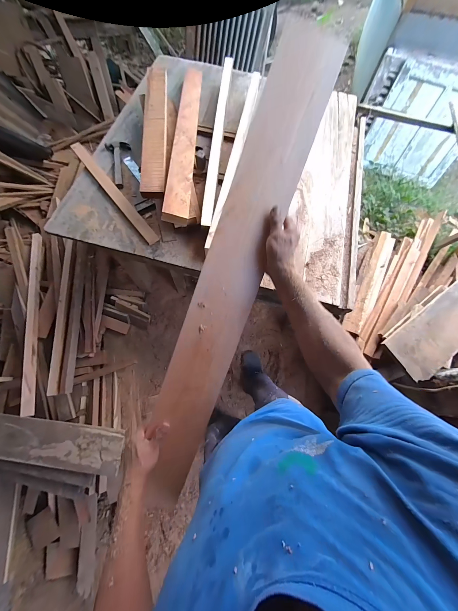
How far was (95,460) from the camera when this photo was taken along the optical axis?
1.04 metres

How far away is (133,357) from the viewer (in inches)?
50.20

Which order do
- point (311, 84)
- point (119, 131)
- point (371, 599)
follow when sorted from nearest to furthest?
point (371, 599) → point (311, 84) → point (119, 131)

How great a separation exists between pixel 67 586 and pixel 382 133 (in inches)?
156.84

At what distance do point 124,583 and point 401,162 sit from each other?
306.4cm

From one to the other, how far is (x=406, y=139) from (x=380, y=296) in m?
1.93

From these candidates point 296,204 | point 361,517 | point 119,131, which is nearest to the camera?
point 361,517

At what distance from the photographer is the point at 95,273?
1255 mm

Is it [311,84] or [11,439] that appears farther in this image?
[11,439]

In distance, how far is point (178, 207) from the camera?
2.516ft

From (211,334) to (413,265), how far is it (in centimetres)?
117.9

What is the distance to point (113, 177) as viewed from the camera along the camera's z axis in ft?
3.18

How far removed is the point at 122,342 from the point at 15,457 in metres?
0.75

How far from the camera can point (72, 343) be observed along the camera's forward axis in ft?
3.70

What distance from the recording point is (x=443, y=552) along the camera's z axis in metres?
0.14

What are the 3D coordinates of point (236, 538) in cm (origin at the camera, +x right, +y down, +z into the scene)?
(0.7, 20.9, 20.2)

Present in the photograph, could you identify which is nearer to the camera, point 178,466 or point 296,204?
point 178,466

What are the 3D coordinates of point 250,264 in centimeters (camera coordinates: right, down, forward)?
(4.4, -8.4, 46.1)

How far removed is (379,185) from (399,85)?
78.2 centimetres

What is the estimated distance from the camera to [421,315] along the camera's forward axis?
32.67 inches

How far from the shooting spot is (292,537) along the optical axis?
0.17m

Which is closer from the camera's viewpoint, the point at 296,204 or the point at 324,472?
the point at 324,472

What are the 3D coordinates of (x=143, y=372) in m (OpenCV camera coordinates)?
(-0.494, 0.390, 1.305)
